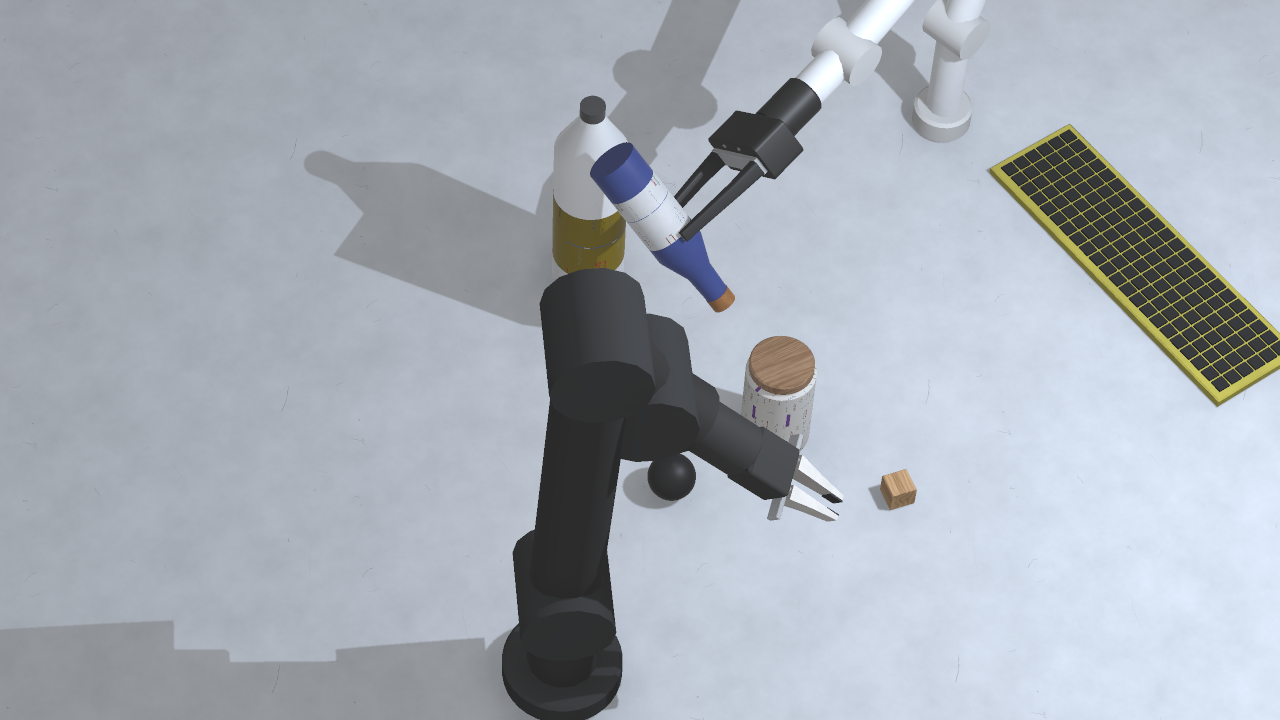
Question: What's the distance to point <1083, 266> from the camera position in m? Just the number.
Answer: 4.03

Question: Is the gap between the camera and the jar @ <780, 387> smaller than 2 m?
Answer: no

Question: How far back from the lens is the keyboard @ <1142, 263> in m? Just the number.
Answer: 4.02

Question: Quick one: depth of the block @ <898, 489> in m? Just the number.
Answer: 3.80

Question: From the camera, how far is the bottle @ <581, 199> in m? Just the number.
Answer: 3.83

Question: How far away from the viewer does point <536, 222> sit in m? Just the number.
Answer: 4.05

